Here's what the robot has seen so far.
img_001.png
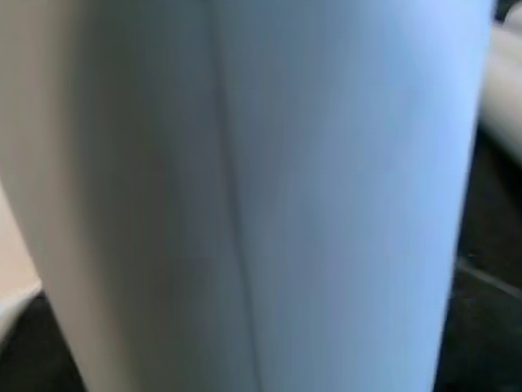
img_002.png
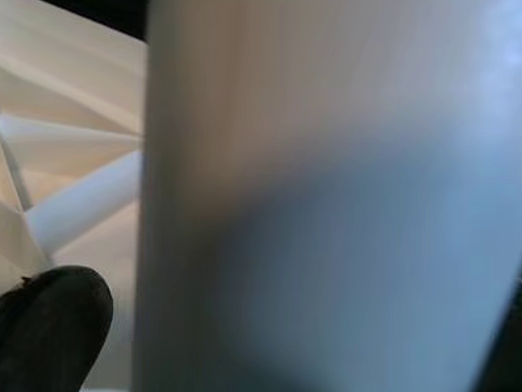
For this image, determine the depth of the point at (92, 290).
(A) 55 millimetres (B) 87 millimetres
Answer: B
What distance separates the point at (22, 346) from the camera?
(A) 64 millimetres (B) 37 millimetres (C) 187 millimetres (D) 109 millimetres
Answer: A
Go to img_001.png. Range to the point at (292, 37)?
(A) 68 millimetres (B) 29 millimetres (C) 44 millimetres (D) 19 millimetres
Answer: C
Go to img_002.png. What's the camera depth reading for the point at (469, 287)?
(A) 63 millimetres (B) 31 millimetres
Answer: A
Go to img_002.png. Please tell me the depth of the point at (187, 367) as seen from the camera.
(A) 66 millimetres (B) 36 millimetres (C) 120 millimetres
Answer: A
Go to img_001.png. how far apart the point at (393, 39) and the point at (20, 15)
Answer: 32 millimetres
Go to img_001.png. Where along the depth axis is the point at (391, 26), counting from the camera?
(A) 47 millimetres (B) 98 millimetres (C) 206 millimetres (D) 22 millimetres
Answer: A
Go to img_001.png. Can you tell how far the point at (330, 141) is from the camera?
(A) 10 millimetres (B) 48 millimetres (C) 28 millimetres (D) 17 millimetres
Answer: B
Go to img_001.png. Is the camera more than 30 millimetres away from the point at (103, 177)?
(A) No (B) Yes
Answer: B
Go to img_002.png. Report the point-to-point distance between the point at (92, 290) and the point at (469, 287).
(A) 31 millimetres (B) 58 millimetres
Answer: B
